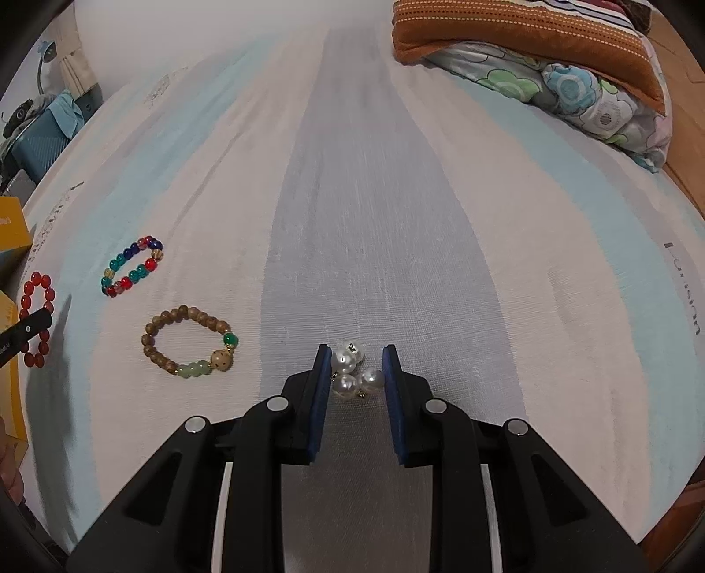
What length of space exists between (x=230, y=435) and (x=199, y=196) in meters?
0.233

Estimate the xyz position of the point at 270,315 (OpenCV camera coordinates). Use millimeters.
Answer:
(-53, 17, 155)

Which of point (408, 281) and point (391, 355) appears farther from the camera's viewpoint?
point (408, 281)

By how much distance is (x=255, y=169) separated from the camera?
0.236 metres

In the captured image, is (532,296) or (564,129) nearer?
(532,296)

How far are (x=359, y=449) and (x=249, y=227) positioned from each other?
6.63 inches

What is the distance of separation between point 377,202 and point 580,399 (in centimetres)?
20.9

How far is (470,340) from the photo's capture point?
14.8cm

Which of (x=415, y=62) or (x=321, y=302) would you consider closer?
(x=321, y=302)

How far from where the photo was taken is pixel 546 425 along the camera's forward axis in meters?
0.119

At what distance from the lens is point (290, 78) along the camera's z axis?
412mm

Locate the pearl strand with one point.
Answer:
[350,367]

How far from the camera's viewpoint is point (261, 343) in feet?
0.479

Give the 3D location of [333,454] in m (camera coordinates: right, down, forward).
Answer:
(-0.013, 0.084, 0.117)

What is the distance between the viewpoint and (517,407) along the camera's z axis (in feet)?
0.415

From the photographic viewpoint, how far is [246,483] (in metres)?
0.044

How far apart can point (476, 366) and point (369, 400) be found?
64 millimetres

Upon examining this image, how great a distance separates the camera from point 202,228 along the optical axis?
7.62 inches
